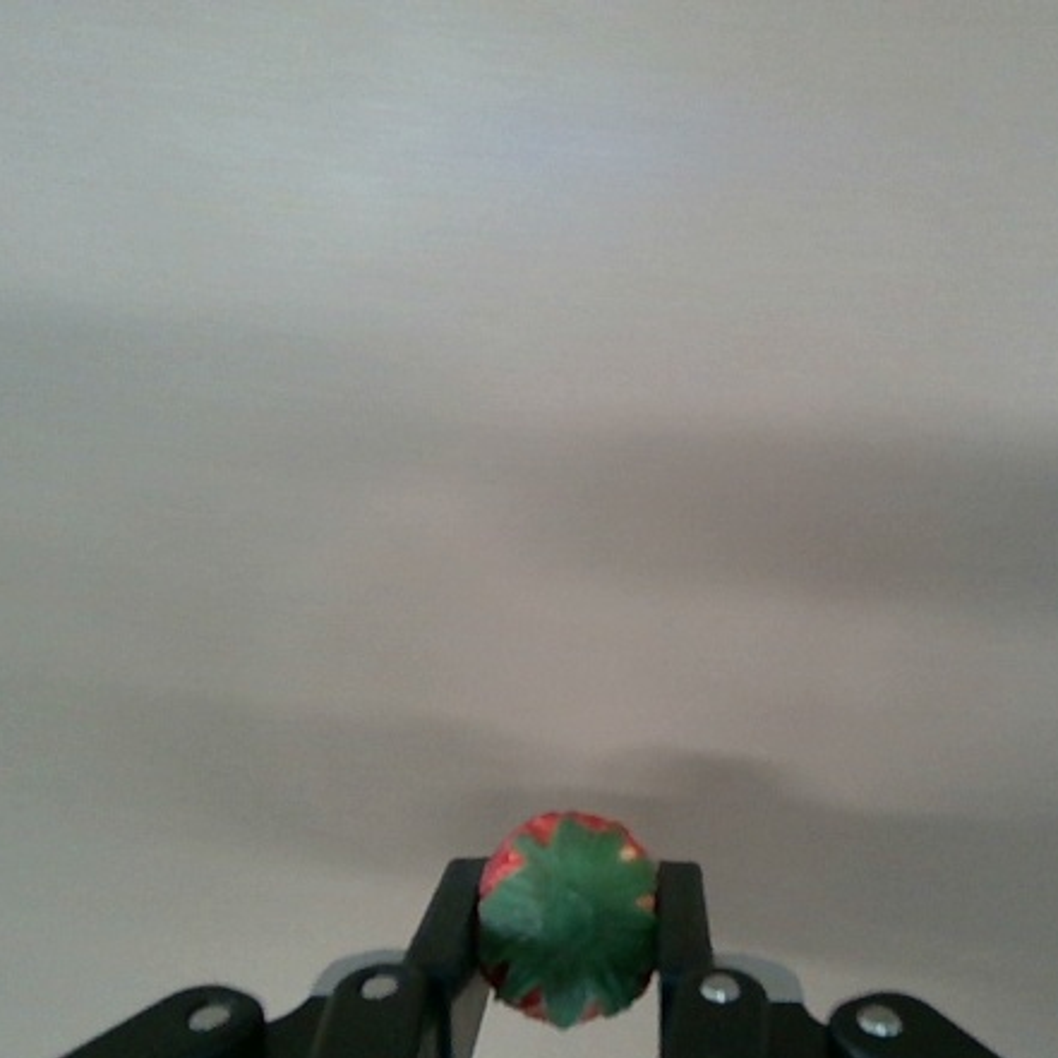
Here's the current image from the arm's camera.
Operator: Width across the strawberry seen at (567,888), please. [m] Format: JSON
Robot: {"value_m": 0.025}
